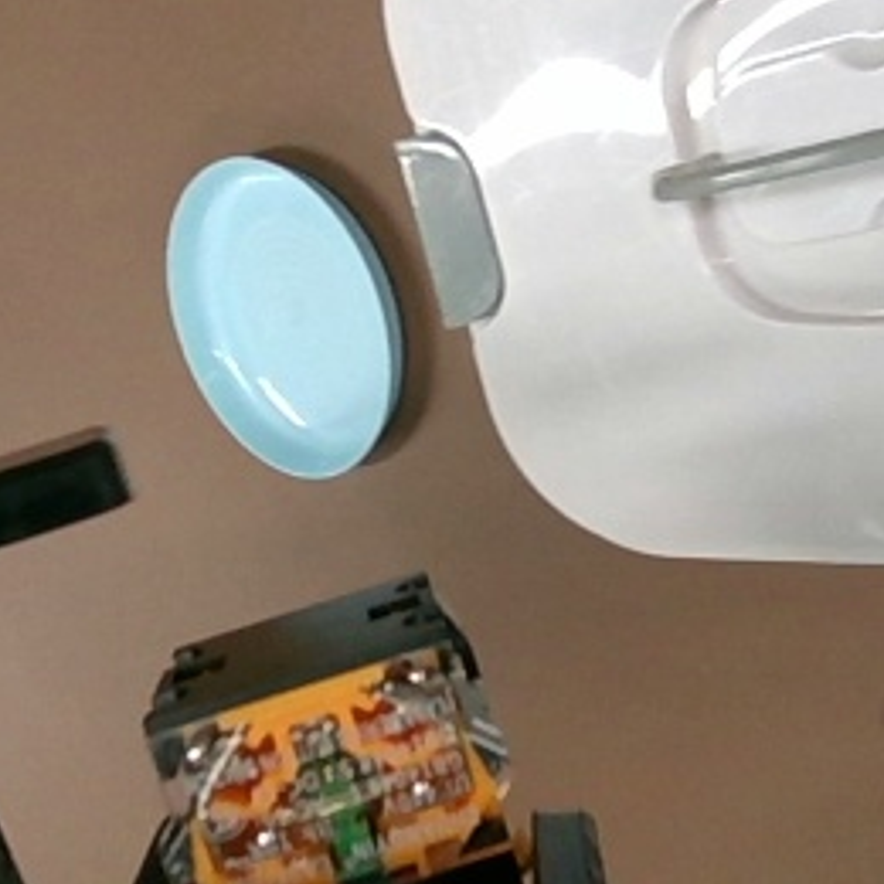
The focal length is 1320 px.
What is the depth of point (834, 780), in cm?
59.2
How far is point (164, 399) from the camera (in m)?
0.870
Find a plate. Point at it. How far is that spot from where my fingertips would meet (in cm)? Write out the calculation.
Where the fingertips would meet: pixel (376, 882), depth ~ 16.4 cm
Plate: pixel (277, 280), depth ~ 73.6 cm
Ahead = object depth - fingertip depth = 73.6 - 16.4 = 57.2 cm
Right of the fingertips ~ -9.3 cm
Down from the fingertips ~ -12.8 cm
Total distance = sqrt(ahead**2 + right**2 + down**2) = sqrt(57.2**2 + (-9.3)**2 + (-12.8)**2) = 59.3 cm
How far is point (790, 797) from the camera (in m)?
0.613
